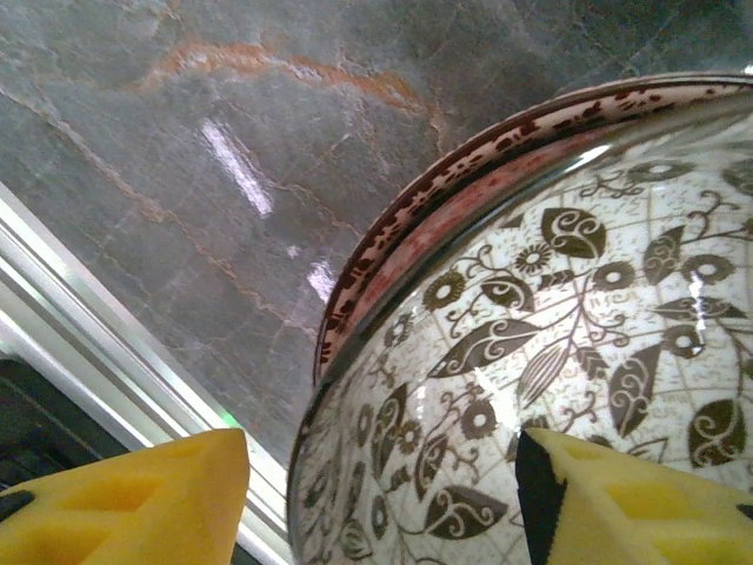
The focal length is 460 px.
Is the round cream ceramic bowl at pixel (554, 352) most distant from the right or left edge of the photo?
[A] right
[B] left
B
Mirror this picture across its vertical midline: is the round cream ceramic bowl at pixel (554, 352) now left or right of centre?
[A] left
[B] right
A
